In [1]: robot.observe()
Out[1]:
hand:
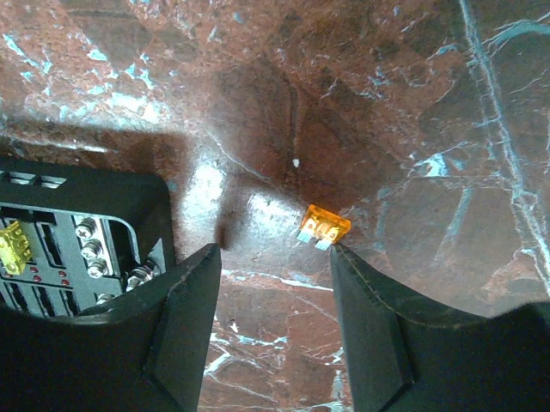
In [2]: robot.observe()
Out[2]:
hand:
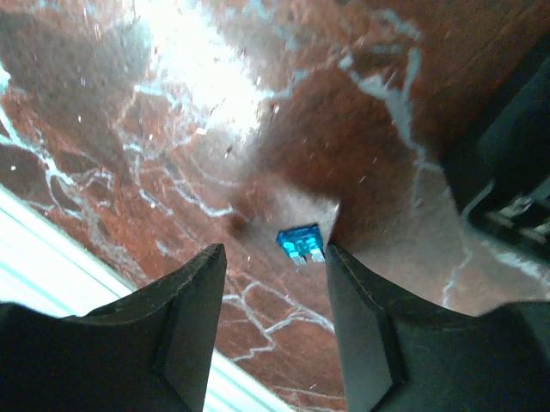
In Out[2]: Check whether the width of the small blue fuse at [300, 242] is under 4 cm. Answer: Yes
